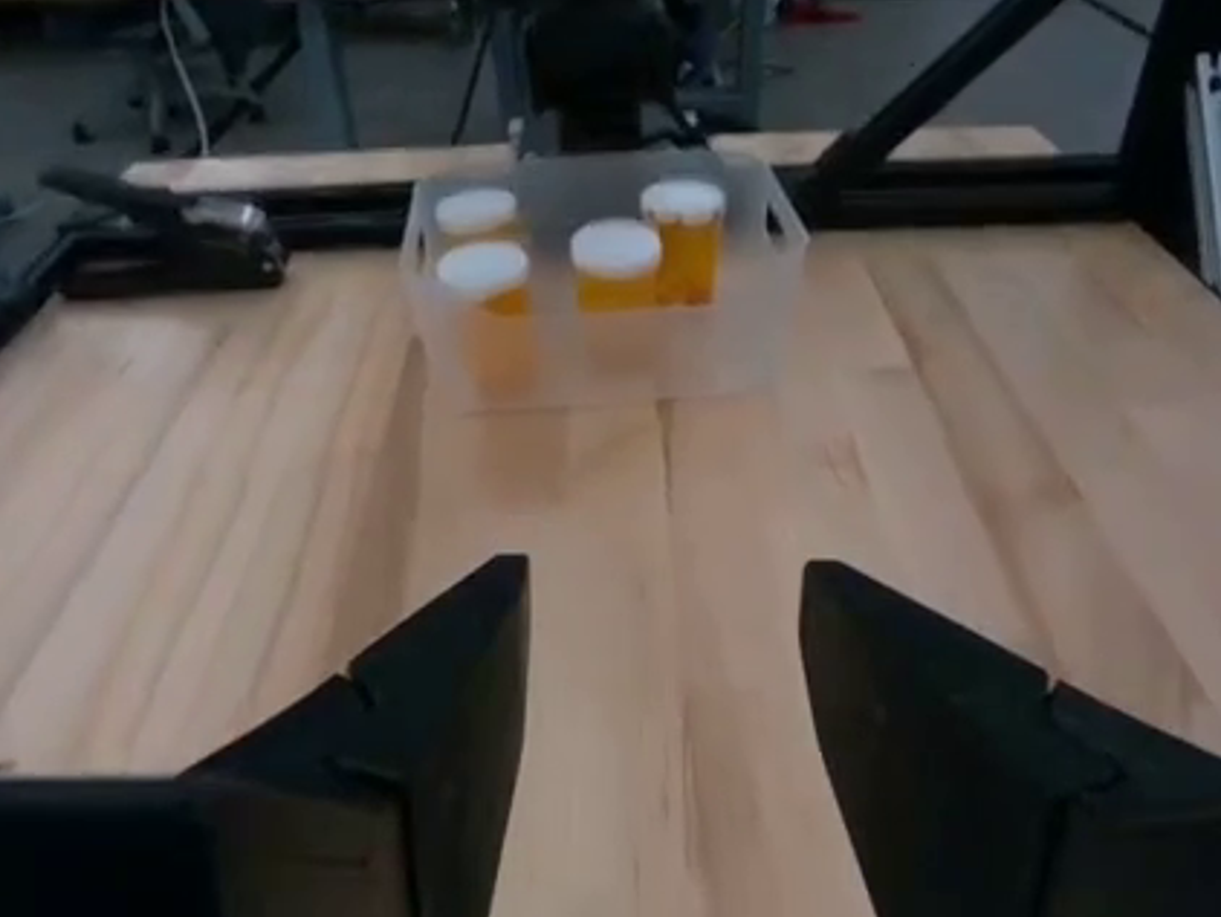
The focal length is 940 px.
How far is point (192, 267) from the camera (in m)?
0.585
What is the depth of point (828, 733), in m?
0.096
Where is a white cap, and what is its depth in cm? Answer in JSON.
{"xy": [611, 241], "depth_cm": 47.3}
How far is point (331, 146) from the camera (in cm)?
229.4
